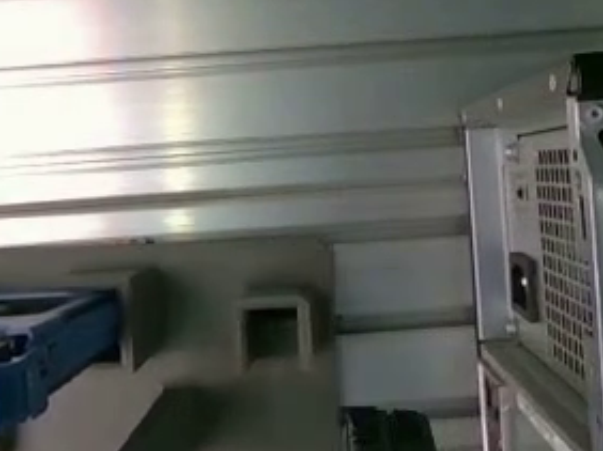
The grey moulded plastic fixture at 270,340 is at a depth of 36.1 cm.
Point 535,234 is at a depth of 31.4 cm.
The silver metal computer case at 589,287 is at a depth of 20.8 cm.
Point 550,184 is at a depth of 28.8 cm.
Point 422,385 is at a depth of 37.9 cm.
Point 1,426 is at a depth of 21.8 cm.
